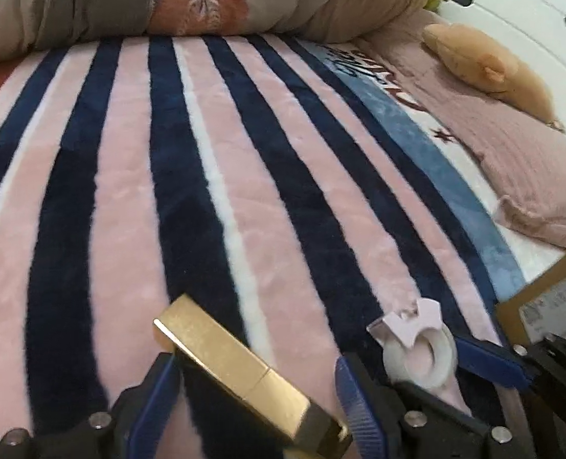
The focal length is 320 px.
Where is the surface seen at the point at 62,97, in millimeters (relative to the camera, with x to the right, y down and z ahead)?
(-193, -130, 214)

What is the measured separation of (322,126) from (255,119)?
6.1cm

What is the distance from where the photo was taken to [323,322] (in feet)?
0.471

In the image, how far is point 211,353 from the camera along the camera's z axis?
0.344 feet

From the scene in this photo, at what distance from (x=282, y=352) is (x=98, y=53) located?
38.0 centimetres

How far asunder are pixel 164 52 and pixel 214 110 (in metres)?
0.161

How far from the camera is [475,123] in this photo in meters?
0.337

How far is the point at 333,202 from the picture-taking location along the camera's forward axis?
0.661 feet

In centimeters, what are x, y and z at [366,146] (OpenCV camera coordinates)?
(7.5, -7.6, 26.9)

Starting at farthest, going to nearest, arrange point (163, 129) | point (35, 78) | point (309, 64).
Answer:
point (309, 64), point (35, 78), point (163, 129)

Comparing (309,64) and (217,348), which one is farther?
(309,64)

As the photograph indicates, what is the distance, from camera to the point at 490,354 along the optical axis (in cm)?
12.5

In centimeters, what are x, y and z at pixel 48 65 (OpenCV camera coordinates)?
(-26.1, -20.7, 25.1)

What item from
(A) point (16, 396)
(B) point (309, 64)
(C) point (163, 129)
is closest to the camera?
(A) point (16, 396)

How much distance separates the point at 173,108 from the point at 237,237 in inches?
5.52

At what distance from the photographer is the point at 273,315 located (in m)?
0.138

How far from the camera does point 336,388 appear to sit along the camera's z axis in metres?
0.114

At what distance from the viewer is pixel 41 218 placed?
132mm

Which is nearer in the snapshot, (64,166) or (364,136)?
(64,166)

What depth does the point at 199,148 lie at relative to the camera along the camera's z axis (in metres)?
0.200

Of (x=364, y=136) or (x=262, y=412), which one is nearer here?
(x=262, y=412)

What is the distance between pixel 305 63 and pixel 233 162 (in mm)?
272

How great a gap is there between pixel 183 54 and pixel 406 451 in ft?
1.301
